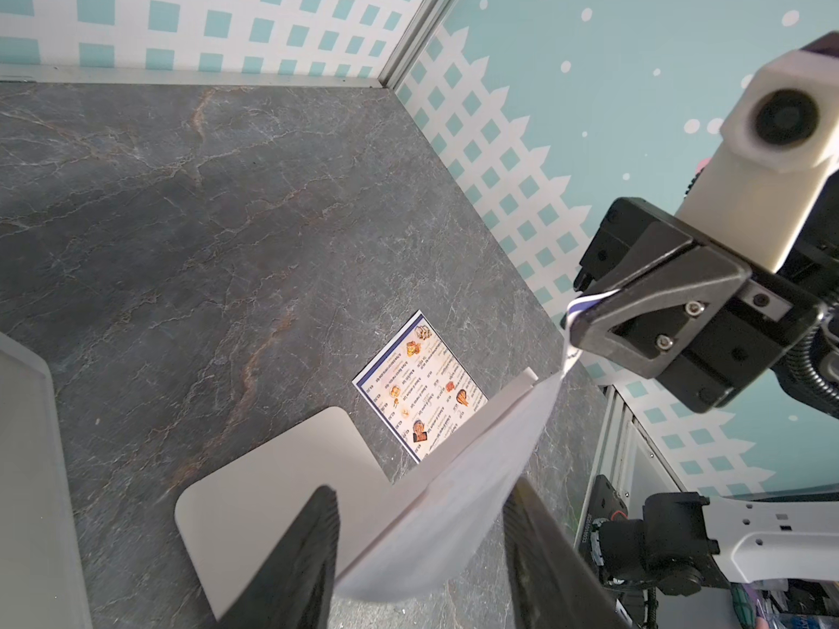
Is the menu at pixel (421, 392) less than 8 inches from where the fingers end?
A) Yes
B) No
B
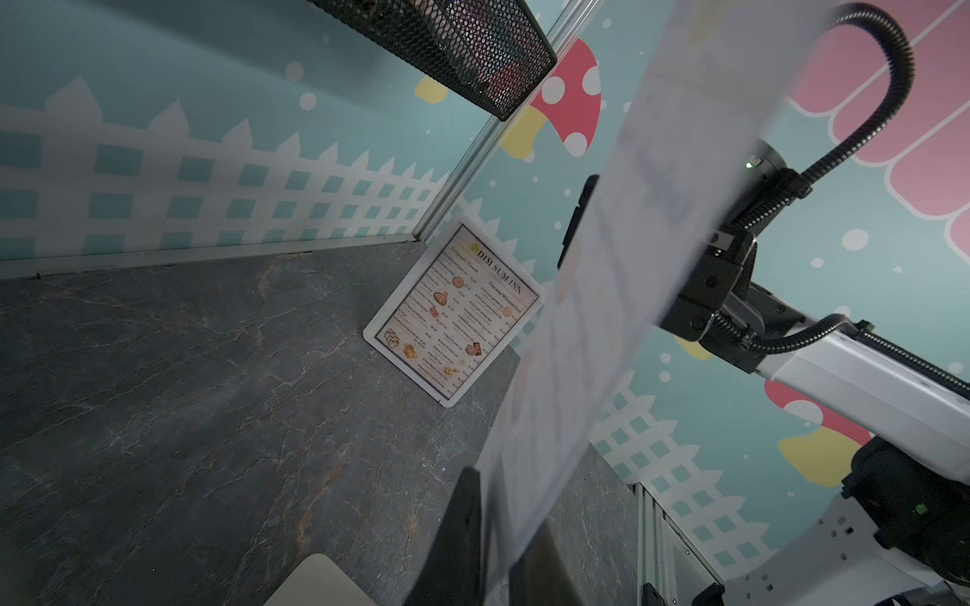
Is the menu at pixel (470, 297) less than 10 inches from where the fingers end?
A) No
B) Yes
A
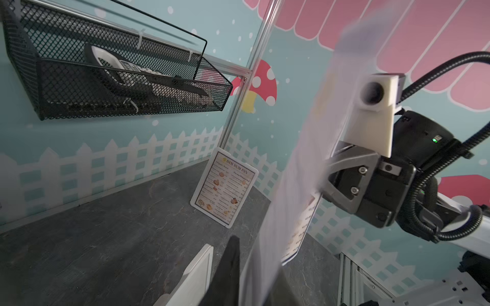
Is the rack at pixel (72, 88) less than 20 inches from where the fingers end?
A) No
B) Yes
B
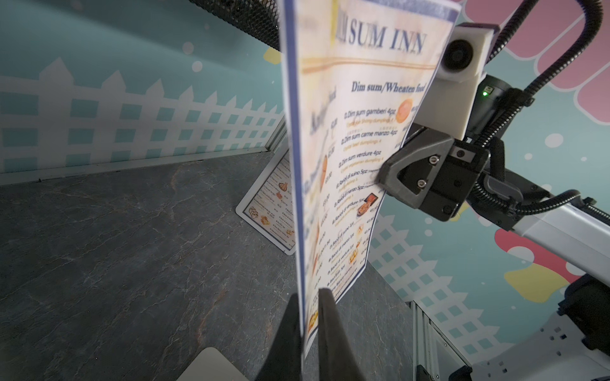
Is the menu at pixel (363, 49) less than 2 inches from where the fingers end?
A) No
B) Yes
A
